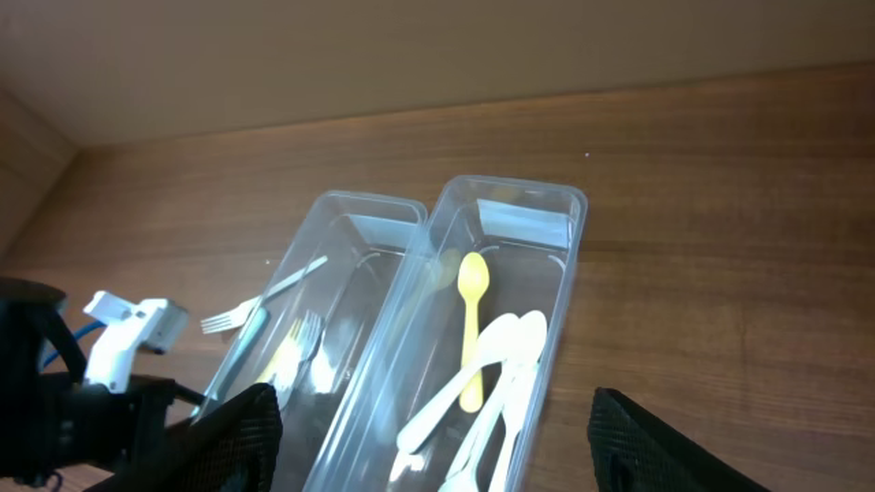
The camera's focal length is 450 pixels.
**Is the white spoon at (502, 342) further left than the gripper is? (Y/N)**
N

**How far forward is the white spoon at (502, 342), measured from the fingertips along where the gripper points? Spell it out.**
twenty-six centimetres

